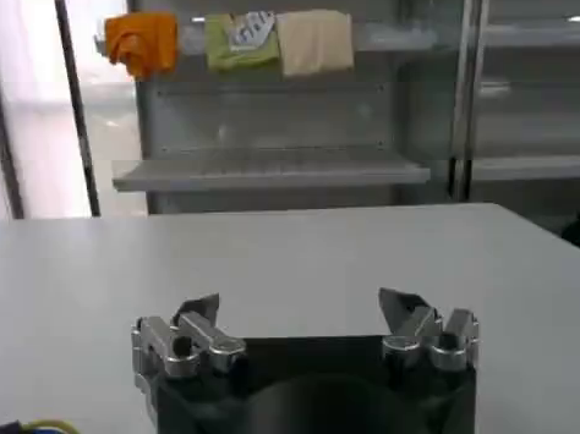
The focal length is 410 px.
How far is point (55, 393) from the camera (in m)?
0.259
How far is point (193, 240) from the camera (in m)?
0.511
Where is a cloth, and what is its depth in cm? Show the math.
Location: (316, 31)
Opposite edges: (280, 45), (351, 38)
Apparent size = sqrt((351 - 280)^2 + (45 - 38)^2) = 71 px
Physical size: about 18.9 cm
Distance = focal length * physical size / apparent size = 410 * 18.9 / 71 = 109.1 cm
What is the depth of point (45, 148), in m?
1.728
